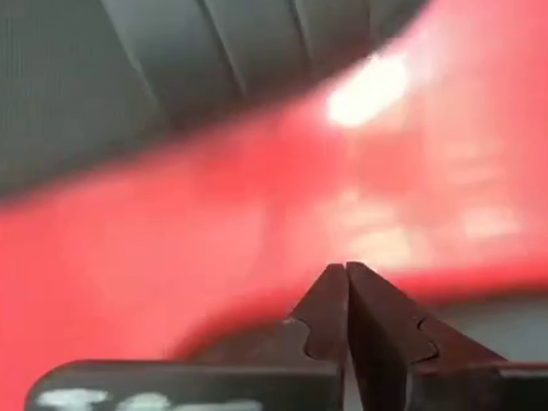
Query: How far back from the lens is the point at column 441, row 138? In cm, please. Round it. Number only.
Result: 17
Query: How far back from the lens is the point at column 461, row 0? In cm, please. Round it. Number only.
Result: 17
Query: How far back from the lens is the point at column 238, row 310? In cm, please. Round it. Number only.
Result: 19
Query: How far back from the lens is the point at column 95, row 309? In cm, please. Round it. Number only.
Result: 20
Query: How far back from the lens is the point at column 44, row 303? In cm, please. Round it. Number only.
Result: 20
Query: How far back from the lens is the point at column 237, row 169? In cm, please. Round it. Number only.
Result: 18
